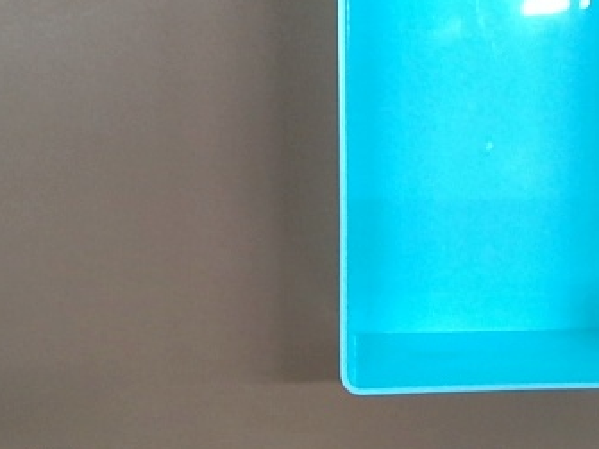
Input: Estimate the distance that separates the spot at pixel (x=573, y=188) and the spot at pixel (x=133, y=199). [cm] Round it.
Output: around 35 cm
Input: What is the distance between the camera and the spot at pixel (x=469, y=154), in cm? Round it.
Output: around 54 cm
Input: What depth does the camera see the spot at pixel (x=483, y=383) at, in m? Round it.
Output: around 0.46 m
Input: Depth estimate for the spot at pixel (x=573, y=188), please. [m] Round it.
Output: around 0.54 m
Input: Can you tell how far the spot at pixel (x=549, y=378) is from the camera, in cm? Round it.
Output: around 46 cm
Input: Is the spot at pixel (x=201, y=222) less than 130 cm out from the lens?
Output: yes
